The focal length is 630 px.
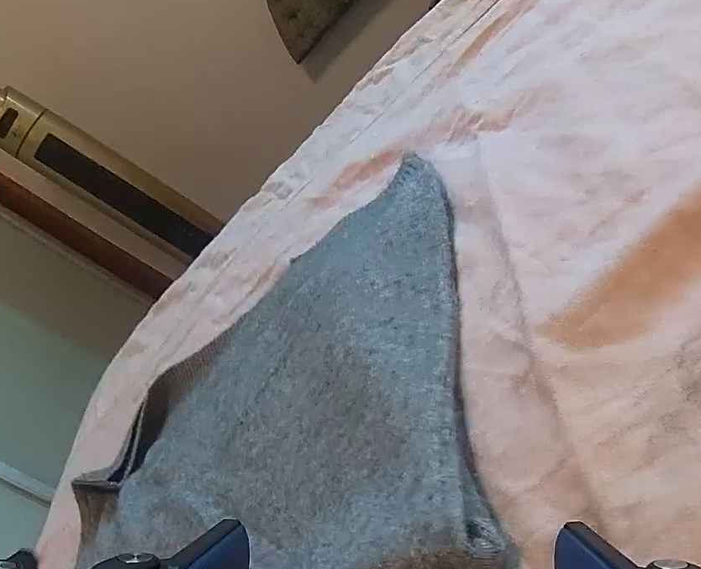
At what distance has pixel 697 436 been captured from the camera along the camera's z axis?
5.12 inches

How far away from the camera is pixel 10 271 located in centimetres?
142.4

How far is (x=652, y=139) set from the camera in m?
0.208

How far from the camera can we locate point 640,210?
0.191 meters

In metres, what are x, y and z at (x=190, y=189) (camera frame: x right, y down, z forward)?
(-0.409, -0.250, 1.558)

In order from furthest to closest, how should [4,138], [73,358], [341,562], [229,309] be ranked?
[73,358]
[4,138]
[229,309]
[341,562]

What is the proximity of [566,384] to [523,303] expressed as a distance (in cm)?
4.6

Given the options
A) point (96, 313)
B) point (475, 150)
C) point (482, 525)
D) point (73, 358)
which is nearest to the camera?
point (482, 525)

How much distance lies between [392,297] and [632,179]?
11.9cm

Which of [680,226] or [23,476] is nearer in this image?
[680,226]

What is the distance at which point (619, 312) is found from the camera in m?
0.176

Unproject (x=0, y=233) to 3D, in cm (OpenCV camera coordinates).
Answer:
(-93.1, -16.8, 148.0)

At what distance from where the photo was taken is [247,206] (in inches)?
28.99

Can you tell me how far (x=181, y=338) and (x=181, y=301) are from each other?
0.398 feet

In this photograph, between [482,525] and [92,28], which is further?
[92,28]

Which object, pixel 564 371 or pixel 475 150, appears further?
pixel 475 150

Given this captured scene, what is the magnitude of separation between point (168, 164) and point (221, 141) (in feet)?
0.498

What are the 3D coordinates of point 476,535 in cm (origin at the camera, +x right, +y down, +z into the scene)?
(3.6, 7.1, 16.4)

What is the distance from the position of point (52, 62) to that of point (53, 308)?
24.21 inches

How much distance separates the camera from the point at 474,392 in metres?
0.214

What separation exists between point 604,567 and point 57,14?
1.582 m

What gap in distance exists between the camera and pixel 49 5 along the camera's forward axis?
1.274 m

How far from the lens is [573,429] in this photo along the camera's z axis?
0.165 meters
